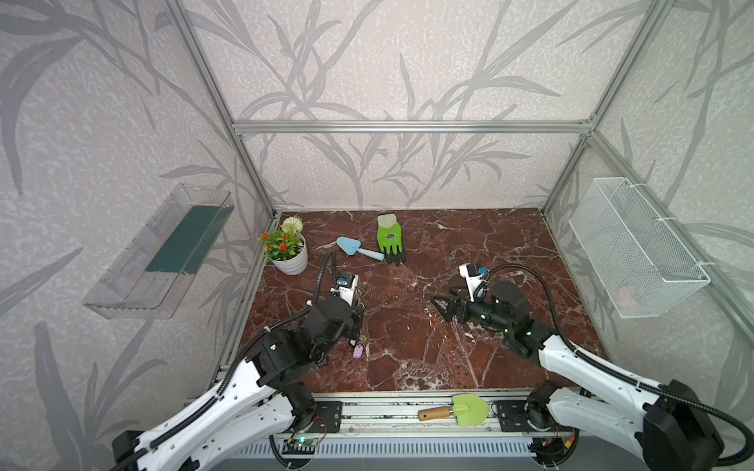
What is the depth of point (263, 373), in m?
0.457
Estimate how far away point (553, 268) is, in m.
1.051
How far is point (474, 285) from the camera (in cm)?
71.2
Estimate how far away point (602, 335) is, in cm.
93.9
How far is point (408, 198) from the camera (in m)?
1.229
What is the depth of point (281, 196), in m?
1.209
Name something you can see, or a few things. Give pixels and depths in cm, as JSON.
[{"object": "green toy shovel wooden handle", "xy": [471, 405], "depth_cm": 76.0}, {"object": "green black garden glove", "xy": [389, 230], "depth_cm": 115.5}, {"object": "white wire mesh basket", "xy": [640, 275], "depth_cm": 77.8}]
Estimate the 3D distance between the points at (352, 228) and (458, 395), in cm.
69.9
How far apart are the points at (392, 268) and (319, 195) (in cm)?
45.2
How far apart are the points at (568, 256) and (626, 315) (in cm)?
43.7
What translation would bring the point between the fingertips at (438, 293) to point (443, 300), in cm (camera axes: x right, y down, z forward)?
-0.2, -0.1, -9.1
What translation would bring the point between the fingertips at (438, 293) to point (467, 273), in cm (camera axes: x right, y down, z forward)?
5.9, -6.4, -7.2
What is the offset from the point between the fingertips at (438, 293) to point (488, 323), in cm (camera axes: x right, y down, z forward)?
10.4, 5.2, -9.9
